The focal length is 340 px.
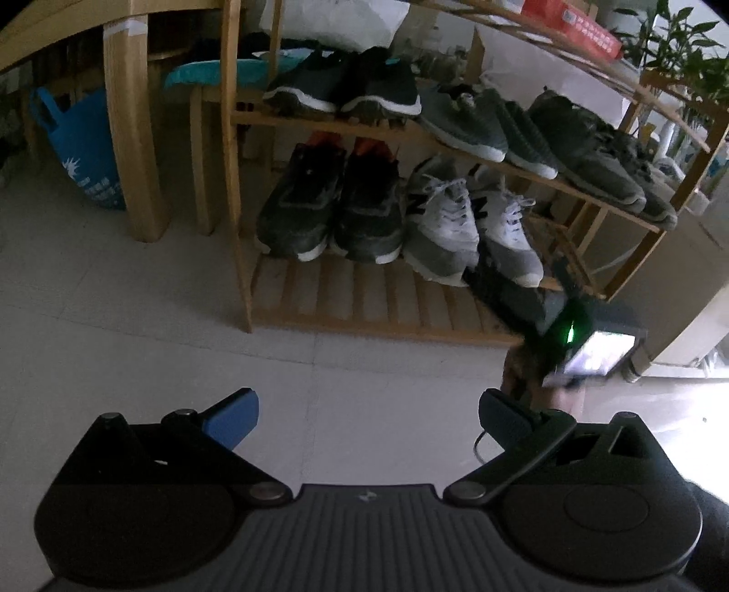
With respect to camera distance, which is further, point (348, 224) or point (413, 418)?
point (413, 418)

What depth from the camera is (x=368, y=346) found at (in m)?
0.66

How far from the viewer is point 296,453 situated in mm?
496

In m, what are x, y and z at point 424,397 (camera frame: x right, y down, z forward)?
(0.103, 0.161, 0.606)

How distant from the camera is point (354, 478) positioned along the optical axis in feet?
1.60

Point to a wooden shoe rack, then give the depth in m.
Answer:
(365, 310), 0.678 m

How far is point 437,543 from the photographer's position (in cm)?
4.4

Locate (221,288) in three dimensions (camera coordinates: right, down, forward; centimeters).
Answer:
(-31.3, -4.6, 68.2)

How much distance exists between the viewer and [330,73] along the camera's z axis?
327mm

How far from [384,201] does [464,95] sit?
0.662ft

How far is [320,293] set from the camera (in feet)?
2.25

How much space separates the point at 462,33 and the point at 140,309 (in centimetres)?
139.8

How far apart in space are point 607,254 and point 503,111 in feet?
2.33

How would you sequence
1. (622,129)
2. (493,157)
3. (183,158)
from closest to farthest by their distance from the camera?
(493,157)
(622,129)
(183,158)

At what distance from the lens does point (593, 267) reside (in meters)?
0.90

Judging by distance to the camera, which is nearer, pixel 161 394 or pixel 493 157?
pixel 493 157

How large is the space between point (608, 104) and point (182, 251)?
3.314 ft

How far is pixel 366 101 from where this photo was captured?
0.31m

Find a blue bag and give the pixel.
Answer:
(87, 150)
